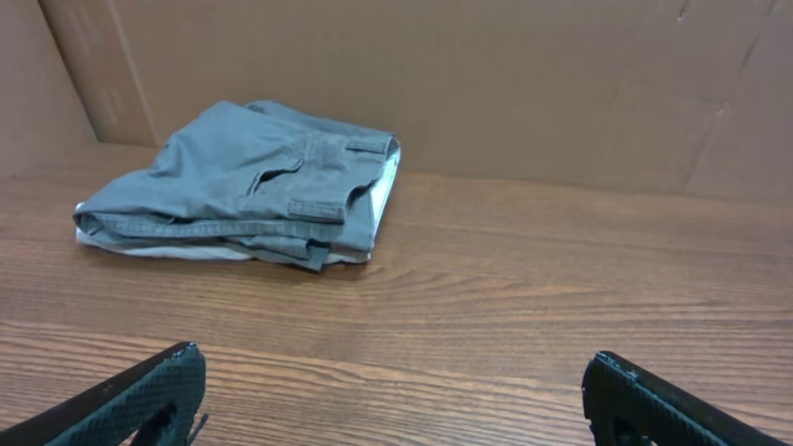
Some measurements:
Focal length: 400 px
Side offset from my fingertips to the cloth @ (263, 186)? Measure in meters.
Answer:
Left 0.129 meters.
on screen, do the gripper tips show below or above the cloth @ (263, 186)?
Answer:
Below.
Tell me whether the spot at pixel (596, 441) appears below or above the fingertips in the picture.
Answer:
Below.
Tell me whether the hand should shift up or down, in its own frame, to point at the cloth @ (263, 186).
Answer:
Down.
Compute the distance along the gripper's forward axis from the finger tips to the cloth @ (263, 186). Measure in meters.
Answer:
0.289 meters.
